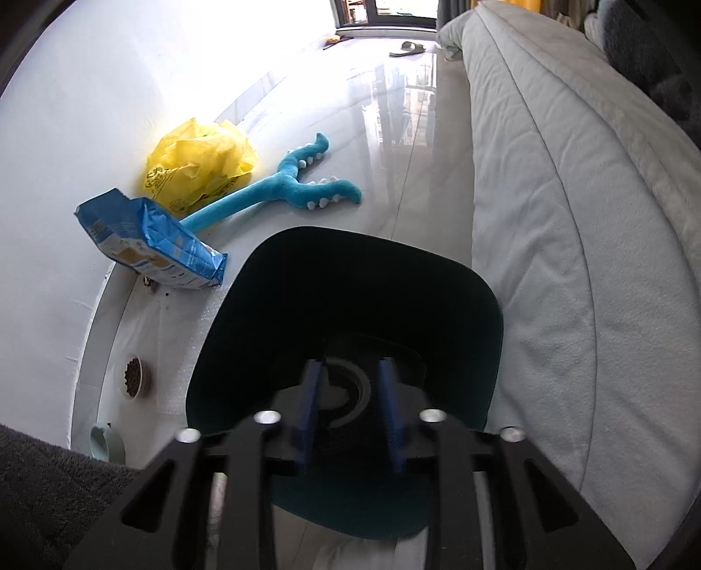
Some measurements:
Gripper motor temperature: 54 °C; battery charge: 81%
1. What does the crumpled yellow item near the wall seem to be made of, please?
Thin plastic
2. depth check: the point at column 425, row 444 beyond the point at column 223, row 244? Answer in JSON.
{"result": false}
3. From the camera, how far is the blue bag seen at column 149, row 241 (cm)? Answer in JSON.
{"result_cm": 34.4}
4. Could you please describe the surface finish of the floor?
Smooth, glossy and reflective
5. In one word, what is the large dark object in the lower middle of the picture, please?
Bin
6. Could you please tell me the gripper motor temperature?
The gripper motor temperature is 54 °C.
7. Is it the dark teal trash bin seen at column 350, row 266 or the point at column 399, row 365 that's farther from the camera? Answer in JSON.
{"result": "point at column 399, row 365"}
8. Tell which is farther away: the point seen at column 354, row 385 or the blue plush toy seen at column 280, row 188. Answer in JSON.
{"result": "blue plush toy"}
